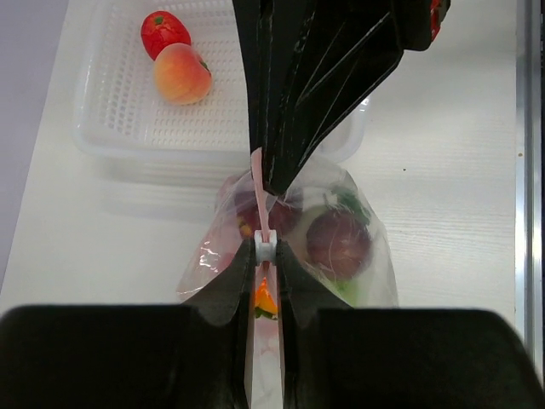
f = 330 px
<question>Let's figure out how wide the food located at (182, 76) is. Give it in inches. Reply in plain English.</question>
<answer>Something like 2.7 inches.</answer>
